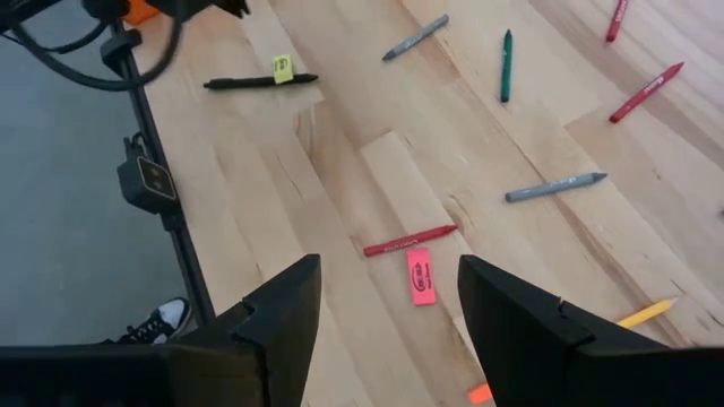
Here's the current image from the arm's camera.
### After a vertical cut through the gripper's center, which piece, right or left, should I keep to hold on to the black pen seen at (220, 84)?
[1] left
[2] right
[1] left

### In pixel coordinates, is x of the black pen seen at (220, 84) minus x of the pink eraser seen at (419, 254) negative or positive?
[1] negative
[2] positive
[1] negative

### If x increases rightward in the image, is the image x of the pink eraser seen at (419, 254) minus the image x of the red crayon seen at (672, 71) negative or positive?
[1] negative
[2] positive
[1] negative

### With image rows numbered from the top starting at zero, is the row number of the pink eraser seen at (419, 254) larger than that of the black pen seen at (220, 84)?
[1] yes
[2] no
[1] yes

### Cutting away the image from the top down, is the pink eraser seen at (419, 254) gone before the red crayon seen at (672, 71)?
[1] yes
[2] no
[2] no

